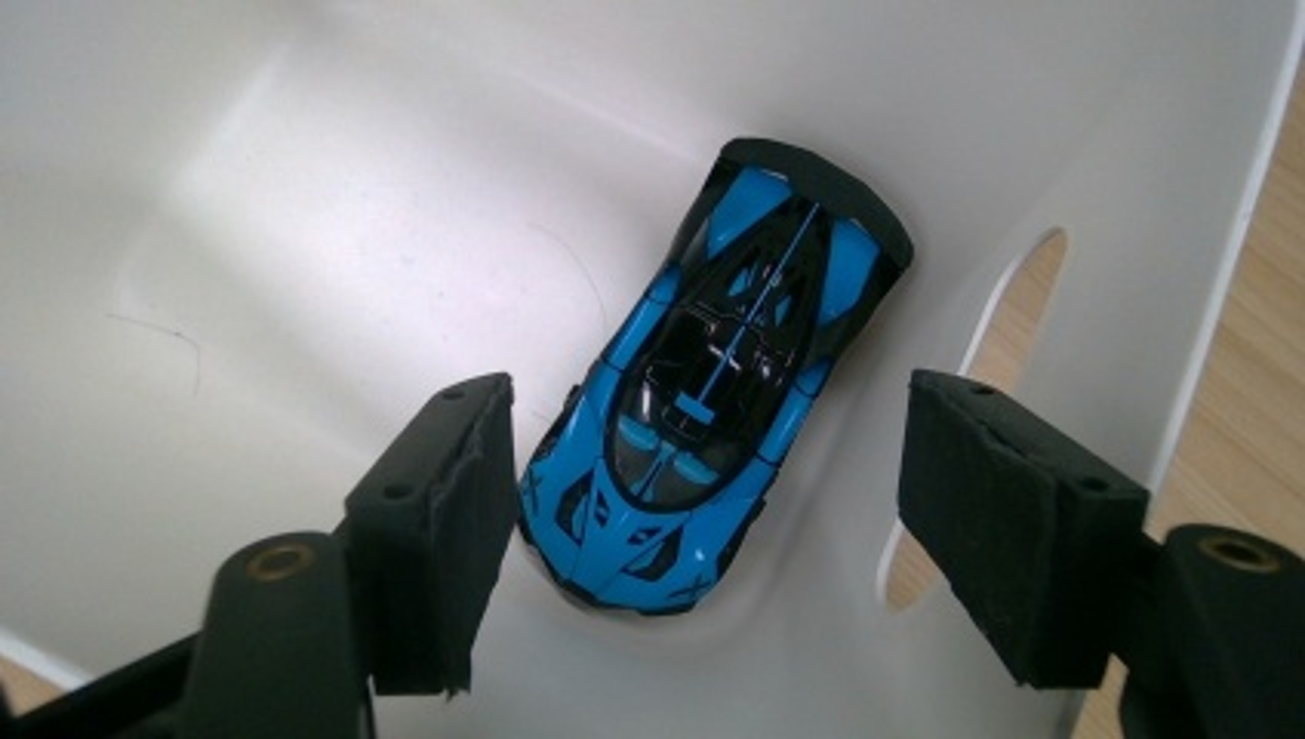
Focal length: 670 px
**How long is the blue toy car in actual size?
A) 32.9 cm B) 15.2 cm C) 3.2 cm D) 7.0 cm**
B

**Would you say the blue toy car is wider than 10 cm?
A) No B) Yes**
A

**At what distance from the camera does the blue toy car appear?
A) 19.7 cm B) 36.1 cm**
A

